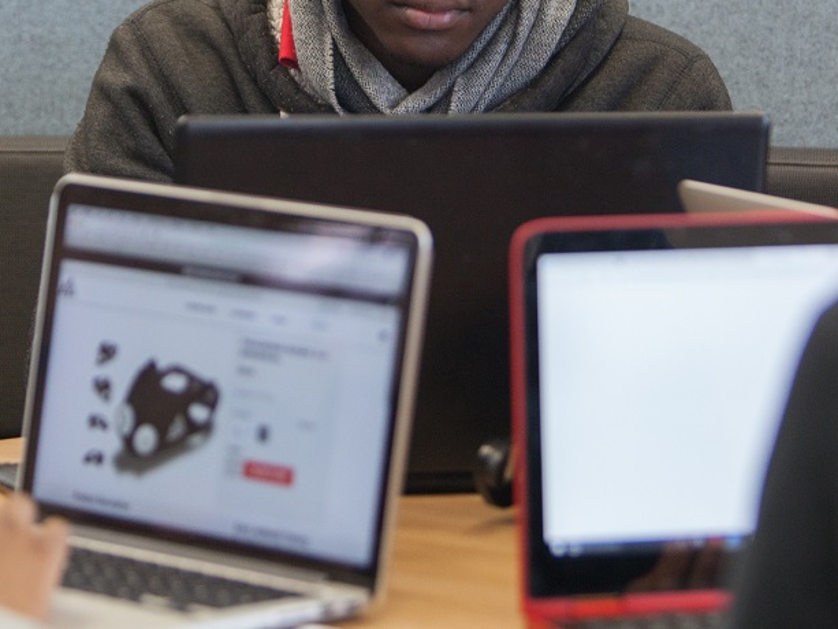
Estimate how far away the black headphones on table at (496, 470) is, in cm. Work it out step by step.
Opposite edges: (495, 440), (497, 508)
Physical span ≈ 4.0 cm
Span in pixels = √((497 − 495)² + (508 − 440)²) = 68 px
Focal length ≈ 3440 px
Depth = focal length × physical span ÷ span in pixels = 3440 × 4.0 ÷ 68 = 202.4 cm
